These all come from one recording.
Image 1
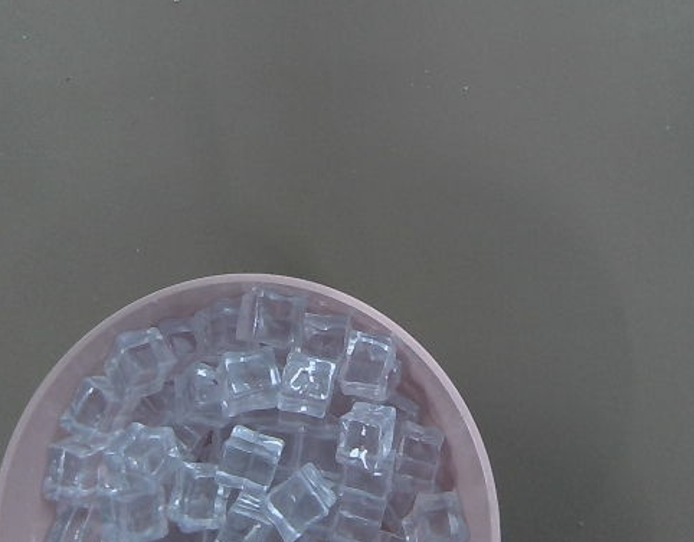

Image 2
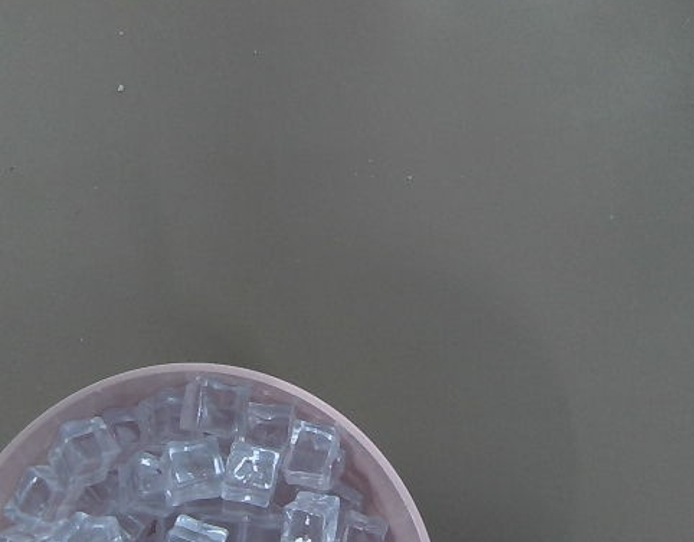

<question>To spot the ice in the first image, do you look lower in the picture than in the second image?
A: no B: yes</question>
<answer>A</answer>
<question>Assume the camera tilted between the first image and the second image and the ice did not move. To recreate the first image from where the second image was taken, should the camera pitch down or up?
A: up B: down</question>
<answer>B</answer>
